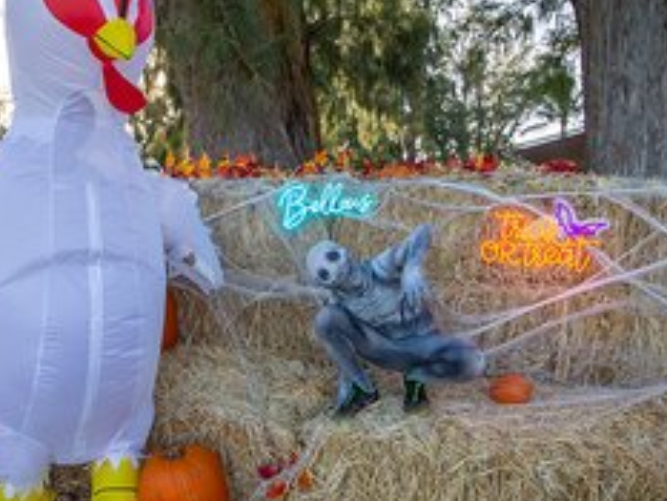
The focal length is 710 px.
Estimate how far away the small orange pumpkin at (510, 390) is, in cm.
257.4
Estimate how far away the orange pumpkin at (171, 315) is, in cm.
331.0
